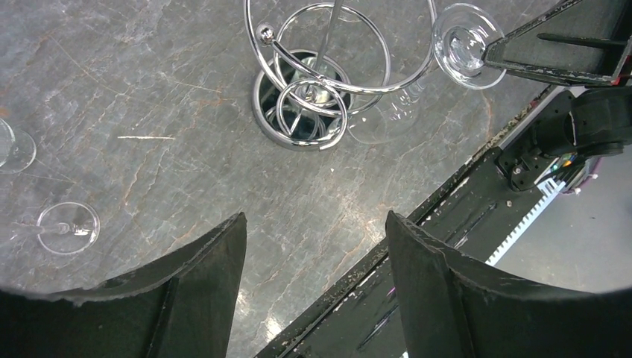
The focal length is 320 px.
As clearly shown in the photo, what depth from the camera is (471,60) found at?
0.253 metres

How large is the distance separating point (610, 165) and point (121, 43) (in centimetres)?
79.8

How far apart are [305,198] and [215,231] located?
13.16 inches

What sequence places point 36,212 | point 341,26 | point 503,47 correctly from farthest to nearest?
point 341,26 > point 36,212 > point 503,47

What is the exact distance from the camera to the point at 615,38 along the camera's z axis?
0.694 ft

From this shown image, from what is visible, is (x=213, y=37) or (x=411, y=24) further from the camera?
(x=411, y=24)

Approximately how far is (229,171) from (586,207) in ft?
1.914

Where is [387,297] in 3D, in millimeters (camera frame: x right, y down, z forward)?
(95, 166, 458)

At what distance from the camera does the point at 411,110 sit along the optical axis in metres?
0.499

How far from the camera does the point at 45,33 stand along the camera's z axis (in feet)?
1.348

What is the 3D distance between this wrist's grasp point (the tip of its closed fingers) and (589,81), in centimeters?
22.2

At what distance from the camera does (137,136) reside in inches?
16.49

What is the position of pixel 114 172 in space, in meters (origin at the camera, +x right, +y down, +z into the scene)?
(-0.264, -0.010, 0.409)

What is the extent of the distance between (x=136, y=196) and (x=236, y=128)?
0.155 metres

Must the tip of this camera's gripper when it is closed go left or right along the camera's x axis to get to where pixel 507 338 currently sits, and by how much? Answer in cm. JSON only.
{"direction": "right", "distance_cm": 3.5}

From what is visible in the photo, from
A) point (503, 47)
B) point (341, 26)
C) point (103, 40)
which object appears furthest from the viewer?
point (341, 26)

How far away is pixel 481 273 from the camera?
8.2 cm

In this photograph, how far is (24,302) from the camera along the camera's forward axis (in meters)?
0.041

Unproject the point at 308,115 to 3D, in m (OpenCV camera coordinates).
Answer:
(-0.018, -0.092, 0.458)

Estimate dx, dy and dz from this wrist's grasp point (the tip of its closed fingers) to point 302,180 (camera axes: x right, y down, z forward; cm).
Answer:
(-2.5, -1.8, 30.5)

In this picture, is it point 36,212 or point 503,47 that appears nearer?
point 503,47

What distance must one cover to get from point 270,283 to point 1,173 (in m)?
0.352

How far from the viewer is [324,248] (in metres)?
0.450

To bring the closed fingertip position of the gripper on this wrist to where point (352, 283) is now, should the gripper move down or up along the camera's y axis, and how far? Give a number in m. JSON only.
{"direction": "down", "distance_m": 0.125}

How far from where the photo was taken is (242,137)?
1.460ft

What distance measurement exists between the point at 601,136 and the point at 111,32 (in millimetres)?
653
